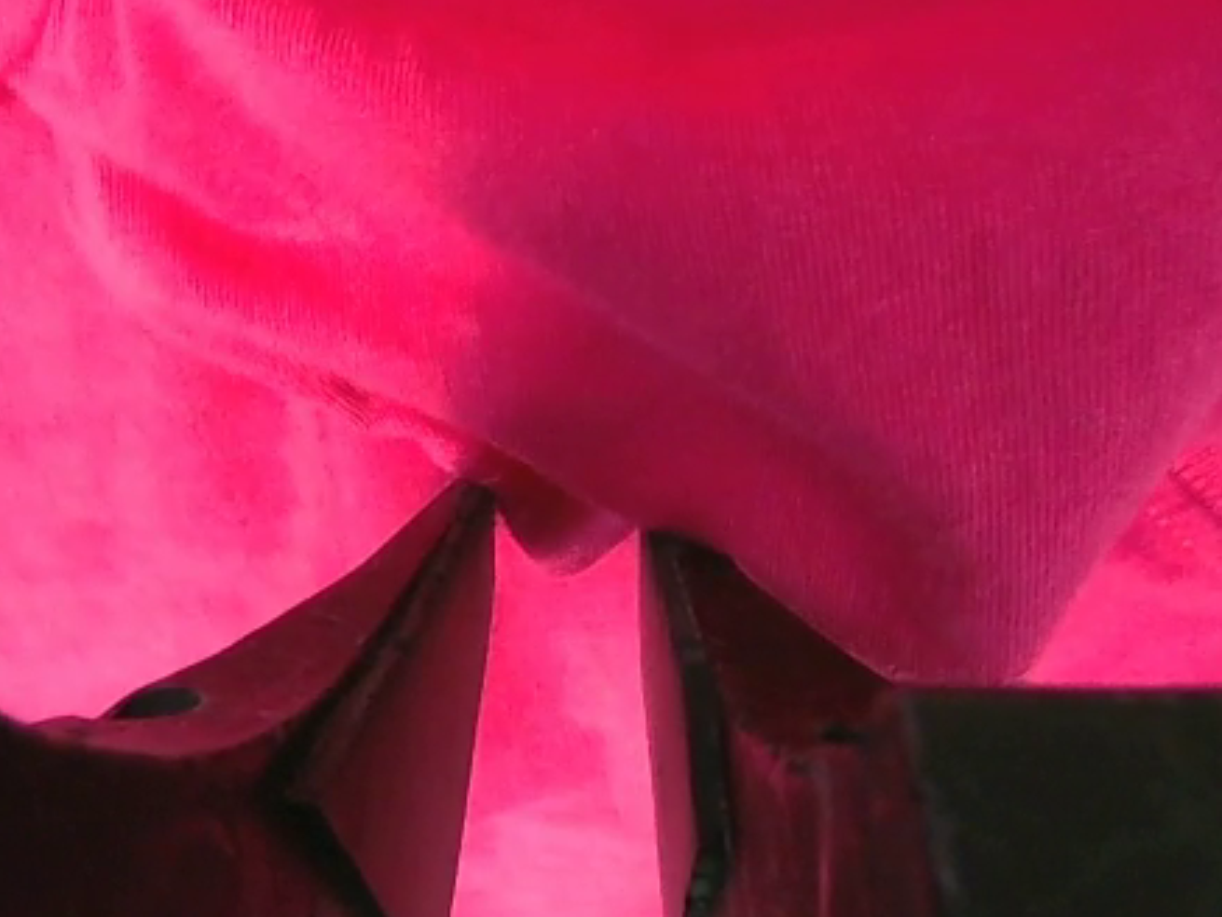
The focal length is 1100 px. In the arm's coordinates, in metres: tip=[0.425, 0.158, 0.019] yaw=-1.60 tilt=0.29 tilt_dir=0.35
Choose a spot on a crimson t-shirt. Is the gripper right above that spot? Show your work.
Crimson t-shirt: pixel (859, 152)
Where the gripper would land: (562, 505)
Error right in the picture ≈ 0.031 m
Error up in the picture ≈ 0.059 m
Picture right, in the arm's axes = (cos(yaw), sin(yaw)) = (cos(-1.60), sin(-1.60)) = (-0.029, -1.000)
Picture up, in the arm's axes = (-sin(yaw), cos(yaw)) = (1.000, -0.029)
Move = error right × picture right + error up × picture up = 0.031 × (-0.029, -1.000) + 0.059 × (1.000, -0.029) = (0.058, -0.033) m
New position = tip + move = (0.425, 0.158) + (0.058, -0.033) = (0.483, 0.125) m
Distance to move = √(0.058² + (-0.033)²) = 0.067 m
Lined up (within 0.02 m)? 0.067 ≥ 0.02, so no
